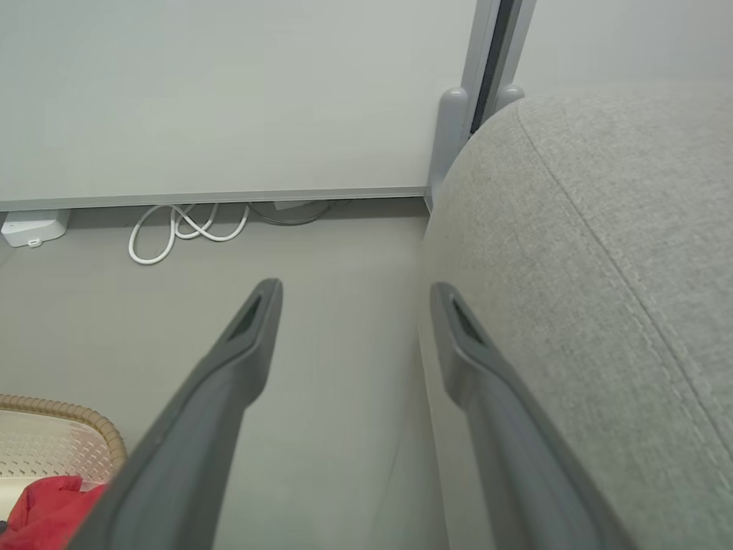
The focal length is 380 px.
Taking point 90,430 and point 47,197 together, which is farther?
point 47,197

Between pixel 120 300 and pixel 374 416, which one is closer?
pixel 374 416

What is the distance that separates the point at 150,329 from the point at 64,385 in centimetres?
11.8

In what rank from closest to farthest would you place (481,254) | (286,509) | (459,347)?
(459,347)
(481,254)
(286,509)

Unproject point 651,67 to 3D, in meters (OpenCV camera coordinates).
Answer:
(0.399, -0.290, 0.512)

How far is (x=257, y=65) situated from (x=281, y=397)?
41.9 centimetres

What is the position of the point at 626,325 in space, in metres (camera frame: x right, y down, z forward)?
(0.096, 0.019, 0.138)

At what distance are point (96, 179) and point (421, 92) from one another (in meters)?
0.508

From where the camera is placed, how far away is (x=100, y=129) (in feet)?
1.667

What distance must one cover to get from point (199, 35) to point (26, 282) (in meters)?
0.470

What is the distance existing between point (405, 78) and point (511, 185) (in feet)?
1.143

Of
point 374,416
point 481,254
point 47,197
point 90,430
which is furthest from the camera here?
point 47,197

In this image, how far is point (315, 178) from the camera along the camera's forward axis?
59.9 cm

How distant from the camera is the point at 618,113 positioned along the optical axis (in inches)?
8.56

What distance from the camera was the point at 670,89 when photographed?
9.38 inches

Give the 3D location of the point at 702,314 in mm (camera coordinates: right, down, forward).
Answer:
(114, 13, 126)

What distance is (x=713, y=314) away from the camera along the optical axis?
0.124m

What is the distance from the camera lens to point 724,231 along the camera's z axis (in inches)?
5.59

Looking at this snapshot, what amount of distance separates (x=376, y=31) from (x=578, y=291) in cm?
43.1

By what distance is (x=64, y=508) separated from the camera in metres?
0.305

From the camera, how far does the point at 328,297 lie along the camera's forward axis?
565mm

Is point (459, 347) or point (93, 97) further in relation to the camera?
point (93, 97)

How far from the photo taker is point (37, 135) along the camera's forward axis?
50.5cm
